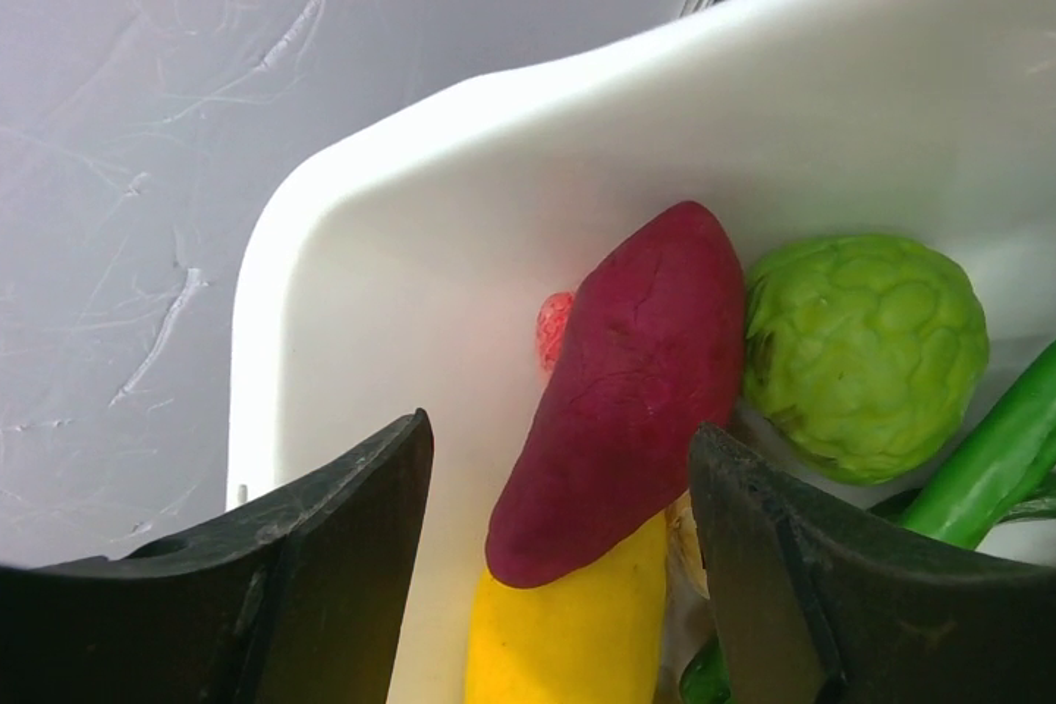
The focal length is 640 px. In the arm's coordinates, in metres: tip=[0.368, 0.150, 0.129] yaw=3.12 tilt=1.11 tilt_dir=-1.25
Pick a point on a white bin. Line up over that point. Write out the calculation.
White bin: pixel (971, 123)
Spot straight below the gripper: (584, 438)
Error right in the picture ≈ 0.087 m
Error up in the picture ≈ 0.062 m
Picture right, in the arm's axes = (cos(yaw), sin(yaw)) = (cos(3.12), sin(3.12)) = (-1.000, 0.022)
Picture up, in the arm's axes = (-sin(yaw), cos(yaw)) = (-0.022, -1.000)
Move = error right · picture right + error up · picture up = 0.087 · (-1.000, 0.022) + 0.062 · (-0.022, -1.000) = (-0.088, -0.060) m
Target = tip + move = (0.368, 0.150) + (-0.088, -0.060) = (0.280, 0.090) m
Length of the move = √((-0.088)² + (-0.060)²) = 0.107 m
Lined up before the move (within 0.02 m)? 0.107 ≥ 0.02, so no
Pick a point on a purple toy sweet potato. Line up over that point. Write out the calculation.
Purple toy sweet potato: pixel (651, 355)
Spot straight below the gripper: (584, 438)
Error right in the picture ≈ 0.018 m
Error up in the picture ≈ 0.019 m
Picture right, in the arm's axes = (cos(yaw), sin(yaw)) = (cos(3.12), sin(3.12)) = (-1.000, 0.022)
Picture up, in the arm's axes = (-sin(yaw), cos(yaw)) = (-0.022, -1.000)
Move = error right · picture right + error up · picture up = 0.018 · (-1.000, 0.022) + 0.019 · (-0.022, -1.000) = (-0.018, -0.019) m
Target = tip + move = (0.368, 0.150) + (-0.018, -0.019) = (0.350, 0.131) m
Length of the move = √((-0.018)² + (-0.019)²) = 0.026 m
Lined up before the move (within 0.02 m)? 0.026 ≥ 0.02, so no
